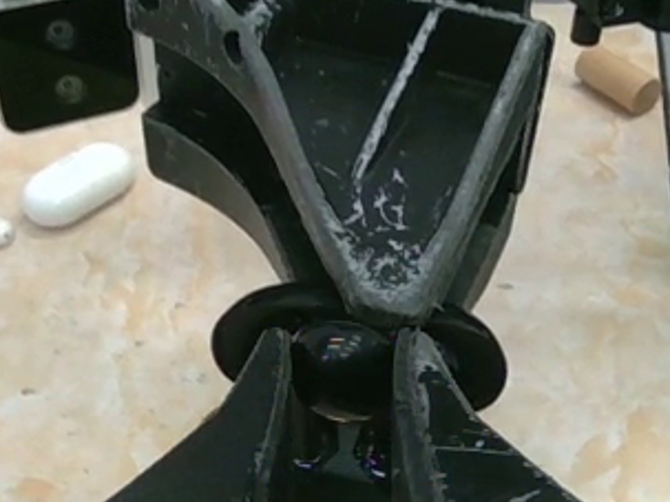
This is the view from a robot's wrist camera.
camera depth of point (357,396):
14 cm
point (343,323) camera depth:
15 cm
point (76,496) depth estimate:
41 cm
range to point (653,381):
43 cm
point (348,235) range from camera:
17 cm
